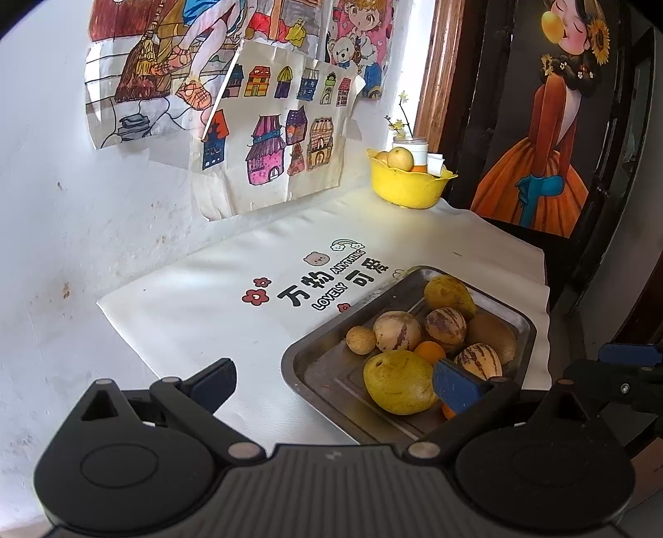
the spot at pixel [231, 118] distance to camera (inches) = 14
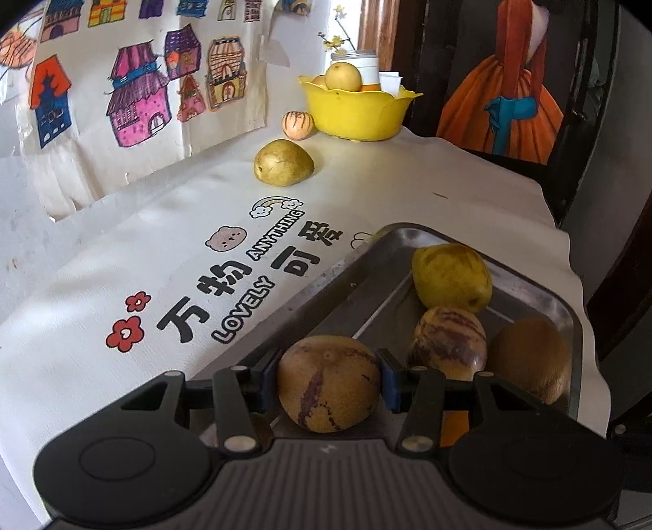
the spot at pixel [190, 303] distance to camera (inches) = 8
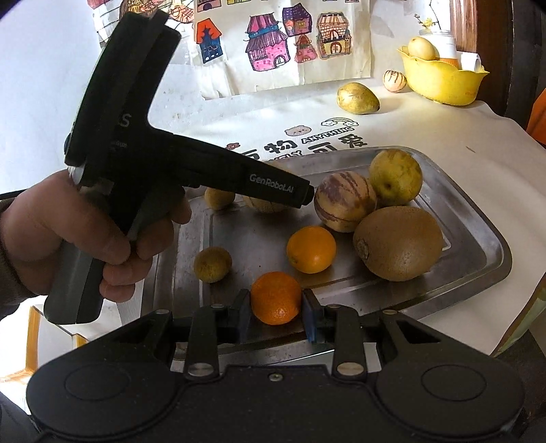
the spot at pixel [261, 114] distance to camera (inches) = 17
